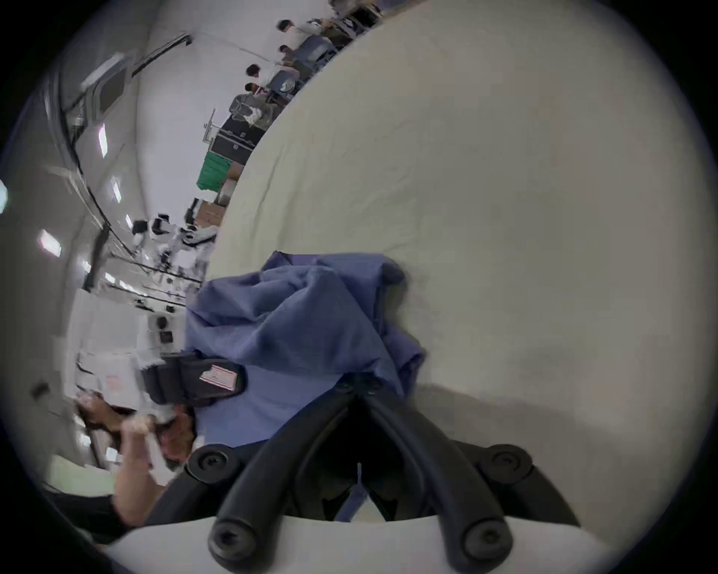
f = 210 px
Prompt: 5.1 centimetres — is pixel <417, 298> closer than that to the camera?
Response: No

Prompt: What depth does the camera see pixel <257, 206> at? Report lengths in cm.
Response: 44.2 centimetres

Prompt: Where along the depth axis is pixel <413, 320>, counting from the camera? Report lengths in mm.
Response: 125 millimetres

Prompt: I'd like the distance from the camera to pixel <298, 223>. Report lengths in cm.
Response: 25.8 centimetres

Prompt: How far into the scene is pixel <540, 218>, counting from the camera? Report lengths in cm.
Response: 8.0 centimetres

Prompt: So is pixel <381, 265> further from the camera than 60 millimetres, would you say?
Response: Yes

